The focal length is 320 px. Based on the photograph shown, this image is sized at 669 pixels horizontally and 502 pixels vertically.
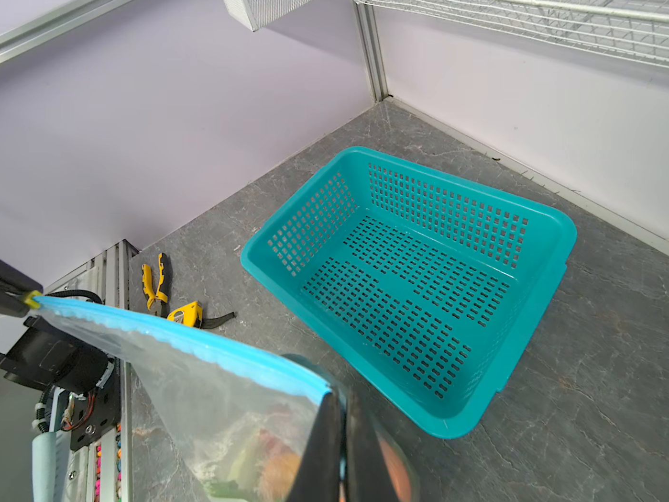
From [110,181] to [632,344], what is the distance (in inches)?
34.94

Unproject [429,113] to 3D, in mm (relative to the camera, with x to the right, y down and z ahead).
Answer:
(219, -296, 712)

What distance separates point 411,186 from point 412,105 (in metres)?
0.377

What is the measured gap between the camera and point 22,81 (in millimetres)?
528

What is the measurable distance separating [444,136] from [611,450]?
0.521 metres

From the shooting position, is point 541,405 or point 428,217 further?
point 428,217

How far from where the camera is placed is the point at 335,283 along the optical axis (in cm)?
51.3

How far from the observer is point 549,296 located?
0.305 metres

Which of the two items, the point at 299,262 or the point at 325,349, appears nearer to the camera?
the point at 325,349

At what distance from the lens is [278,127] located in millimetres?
760

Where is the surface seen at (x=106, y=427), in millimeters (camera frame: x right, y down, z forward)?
(-329, 236, 490)

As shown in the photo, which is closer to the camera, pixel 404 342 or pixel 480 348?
pixel 480 348

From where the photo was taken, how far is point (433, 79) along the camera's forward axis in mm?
647

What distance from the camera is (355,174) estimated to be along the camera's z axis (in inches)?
21.39

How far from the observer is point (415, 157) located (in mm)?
630

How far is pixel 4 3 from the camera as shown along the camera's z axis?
467 mm

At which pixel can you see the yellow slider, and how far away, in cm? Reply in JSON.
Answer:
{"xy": [33, 299], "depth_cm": 21.0}

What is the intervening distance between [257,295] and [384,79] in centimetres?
60.2

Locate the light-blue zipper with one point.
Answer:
(183, 343)
